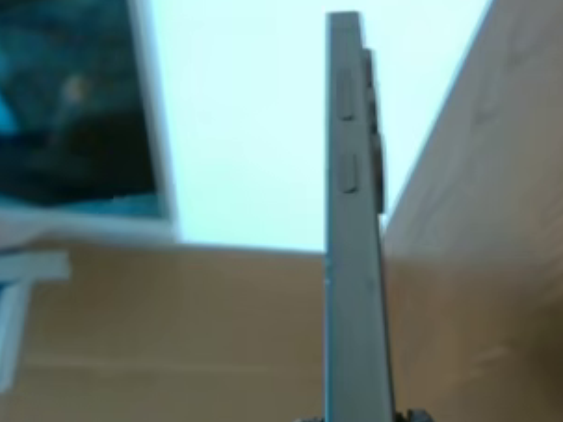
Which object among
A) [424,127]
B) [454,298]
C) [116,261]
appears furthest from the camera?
[116,261]

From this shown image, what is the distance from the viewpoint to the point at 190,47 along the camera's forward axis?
71.0 centimetres

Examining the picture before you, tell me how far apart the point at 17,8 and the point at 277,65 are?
305 millimetres

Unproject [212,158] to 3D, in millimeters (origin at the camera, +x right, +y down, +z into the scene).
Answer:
(-96, -73, 888)

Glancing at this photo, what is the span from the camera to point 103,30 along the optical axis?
75.3cm

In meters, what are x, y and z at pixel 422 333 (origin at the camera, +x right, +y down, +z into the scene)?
(0.179, 0.155, 0.741)

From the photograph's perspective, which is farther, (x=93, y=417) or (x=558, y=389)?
(x=93, y=417)

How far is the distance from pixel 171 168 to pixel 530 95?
0.562 m

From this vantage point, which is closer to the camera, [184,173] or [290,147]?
[290,147]

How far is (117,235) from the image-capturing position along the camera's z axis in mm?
1043

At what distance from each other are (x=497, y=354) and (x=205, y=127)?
49.0cm

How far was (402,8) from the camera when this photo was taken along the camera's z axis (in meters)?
0.634

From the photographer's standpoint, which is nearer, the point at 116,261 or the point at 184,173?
the point at 184,173

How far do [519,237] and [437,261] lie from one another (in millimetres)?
219

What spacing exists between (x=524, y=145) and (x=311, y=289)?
1.938ft

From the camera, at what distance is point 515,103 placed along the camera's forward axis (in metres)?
0.525

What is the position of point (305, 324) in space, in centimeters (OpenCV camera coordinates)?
(4.2, 18.9, 99.8)

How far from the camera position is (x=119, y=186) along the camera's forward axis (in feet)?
3.364

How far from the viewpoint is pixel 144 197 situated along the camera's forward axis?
3.436 ft

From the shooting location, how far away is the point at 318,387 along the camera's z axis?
0.946m

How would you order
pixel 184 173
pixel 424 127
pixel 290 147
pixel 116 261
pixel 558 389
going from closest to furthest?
pixel 558 389
pixel 424 127
pixel 290 147
pixel 184 173
pixel 116 261

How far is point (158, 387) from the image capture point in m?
0.919

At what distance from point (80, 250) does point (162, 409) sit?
0.300 metres
